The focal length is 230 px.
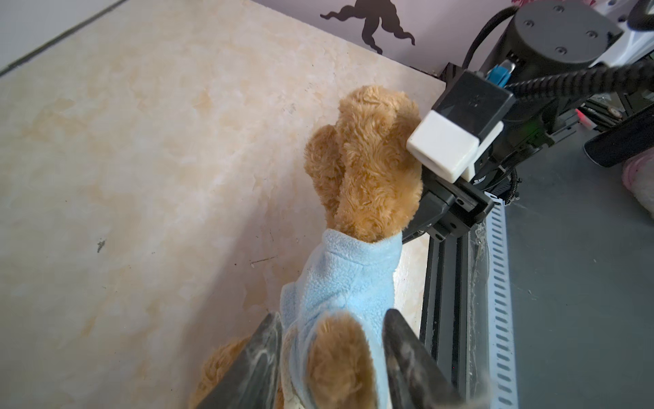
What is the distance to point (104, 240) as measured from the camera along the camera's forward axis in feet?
0.914

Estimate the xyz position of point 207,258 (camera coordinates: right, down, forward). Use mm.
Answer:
(-158, 76, 291)

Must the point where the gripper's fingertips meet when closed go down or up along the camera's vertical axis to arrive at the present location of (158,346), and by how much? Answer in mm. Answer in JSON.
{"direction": "down", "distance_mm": 101}

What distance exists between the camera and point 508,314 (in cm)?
32.9

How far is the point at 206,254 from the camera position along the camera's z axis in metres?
0.294

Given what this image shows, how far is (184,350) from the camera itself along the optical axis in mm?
248

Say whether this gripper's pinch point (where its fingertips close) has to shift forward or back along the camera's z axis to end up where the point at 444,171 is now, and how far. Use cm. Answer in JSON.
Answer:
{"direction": "forward", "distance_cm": 2.8}

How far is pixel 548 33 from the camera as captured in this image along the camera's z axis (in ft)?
0.498

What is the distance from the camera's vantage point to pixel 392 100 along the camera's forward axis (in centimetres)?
15.0

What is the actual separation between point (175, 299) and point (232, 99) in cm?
31.0

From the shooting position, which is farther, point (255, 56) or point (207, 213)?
point (255, 56)

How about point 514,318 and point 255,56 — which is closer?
point 514,318

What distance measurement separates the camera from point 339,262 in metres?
0.138

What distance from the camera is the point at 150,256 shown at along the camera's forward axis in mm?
280

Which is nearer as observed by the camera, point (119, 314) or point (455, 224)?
point (455, 224)

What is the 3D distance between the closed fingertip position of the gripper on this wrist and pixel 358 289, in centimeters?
4.3

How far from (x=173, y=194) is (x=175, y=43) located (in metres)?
0.316

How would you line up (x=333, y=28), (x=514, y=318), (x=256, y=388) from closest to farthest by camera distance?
(x=256, y=388) < (x=514, y=318) < (x=333, y=28)

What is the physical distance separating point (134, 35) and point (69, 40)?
98mm

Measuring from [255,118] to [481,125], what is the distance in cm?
36.8

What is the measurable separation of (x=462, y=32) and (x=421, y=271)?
0.535 m

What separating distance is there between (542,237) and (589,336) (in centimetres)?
14.1

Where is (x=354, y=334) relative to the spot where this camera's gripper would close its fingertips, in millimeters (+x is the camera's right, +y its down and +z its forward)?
(12, 10, 12)

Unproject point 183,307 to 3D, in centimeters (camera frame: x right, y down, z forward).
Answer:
(-17.1, 12.2, 26.4)

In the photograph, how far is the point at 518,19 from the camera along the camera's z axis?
0.158 meters

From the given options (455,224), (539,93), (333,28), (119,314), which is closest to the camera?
(539,93)

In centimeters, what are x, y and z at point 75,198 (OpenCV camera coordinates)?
(-32.9, 0.5, 29.3)
